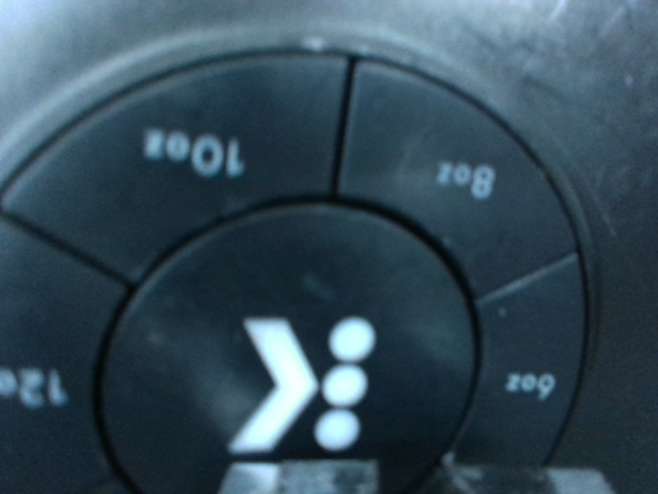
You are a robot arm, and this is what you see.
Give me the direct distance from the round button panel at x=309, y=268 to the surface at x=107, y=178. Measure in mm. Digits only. 20
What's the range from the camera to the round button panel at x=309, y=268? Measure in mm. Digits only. 61
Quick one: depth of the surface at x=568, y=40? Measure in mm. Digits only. 62
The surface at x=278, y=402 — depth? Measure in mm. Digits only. 64
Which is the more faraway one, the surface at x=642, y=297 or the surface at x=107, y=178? surface at x=642, y=297
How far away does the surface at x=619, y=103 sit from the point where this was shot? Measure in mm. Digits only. 65
